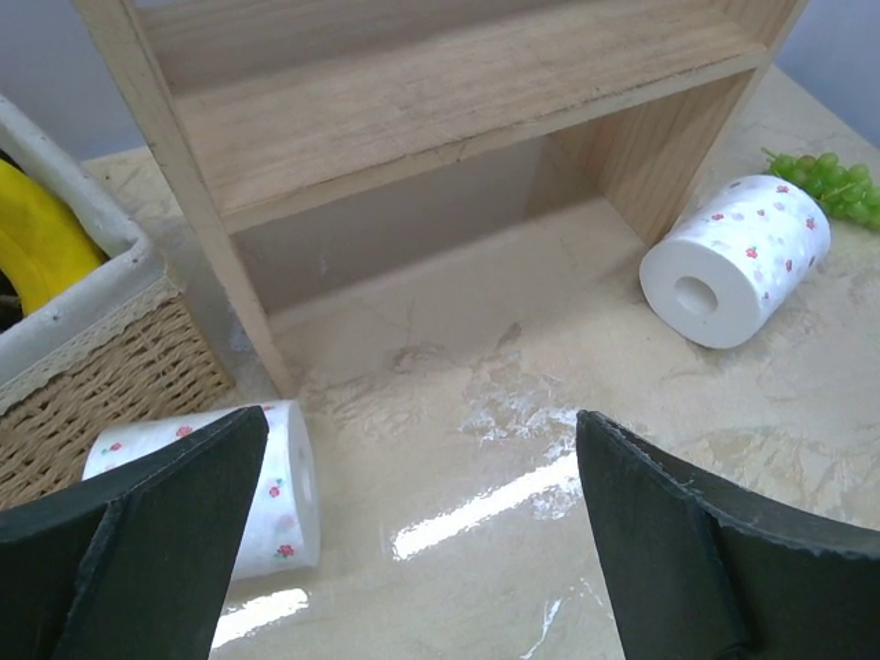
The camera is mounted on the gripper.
the small white roll @ (717, 278) width (real) = 9.8cm.
the cream-wrapped roll @ (282, 530) or the small white roll @ (717, 278) in front = The cream-wrapped roll.
estimated 3D distance, the small white roll @ (717, 278) to the cream-wrapped roll @ (282, 530) = 36.7cm.
